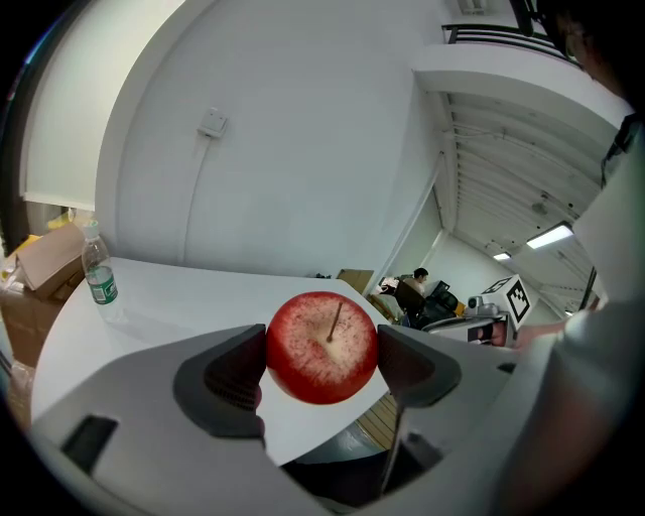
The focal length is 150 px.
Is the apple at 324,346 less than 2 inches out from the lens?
no

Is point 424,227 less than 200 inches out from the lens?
yes

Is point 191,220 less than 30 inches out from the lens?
yes

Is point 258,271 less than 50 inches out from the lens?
yes

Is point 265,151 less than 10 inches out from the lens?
no

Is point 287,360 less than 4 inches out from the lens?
yes

